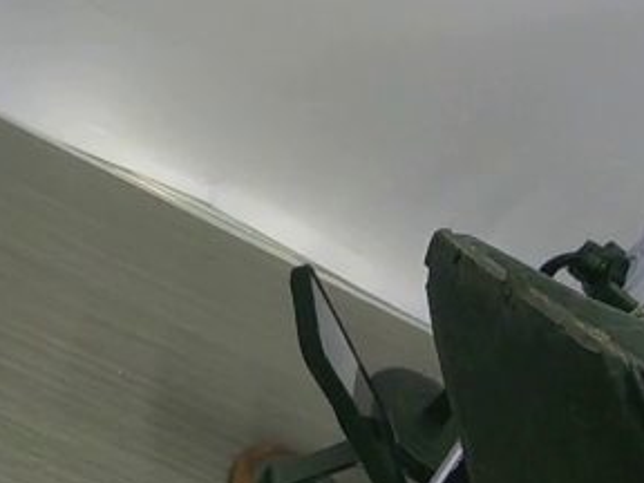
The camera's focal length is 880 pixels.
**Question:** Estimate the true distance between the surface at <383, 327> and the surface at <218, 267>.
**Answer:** 166 mm

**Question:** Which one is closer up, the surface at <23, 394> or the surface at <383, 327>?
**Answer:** The surface at <23, 394>

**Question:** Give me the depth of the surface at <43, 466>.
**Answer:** 501 mm

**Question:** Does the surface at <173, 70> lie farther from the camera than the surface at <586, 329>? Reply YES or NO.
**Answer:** YES

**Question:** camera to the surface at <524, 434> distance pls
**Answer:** 118 mm

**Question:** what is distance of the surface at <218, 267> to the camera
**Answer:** 743 mm

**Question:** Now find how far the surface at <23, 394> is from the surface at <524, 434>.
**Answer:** 464 mm

